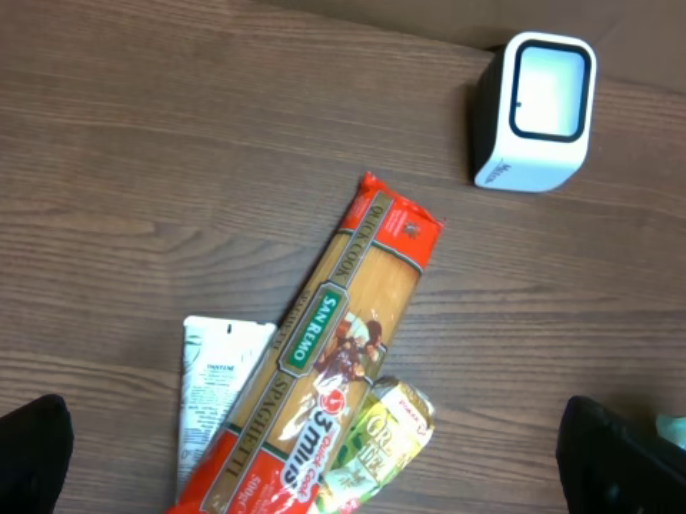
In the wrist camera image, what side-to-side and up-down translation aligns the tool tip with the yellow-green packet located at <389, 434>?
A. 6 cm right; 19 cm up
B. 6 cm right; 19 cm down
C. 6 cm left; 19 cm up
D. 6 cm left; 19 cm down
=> B. 6 cm right; 19 cm down
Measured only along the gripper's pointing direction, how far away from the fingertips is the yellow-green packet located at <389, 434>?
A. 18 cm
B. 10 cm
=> A. 18 cm
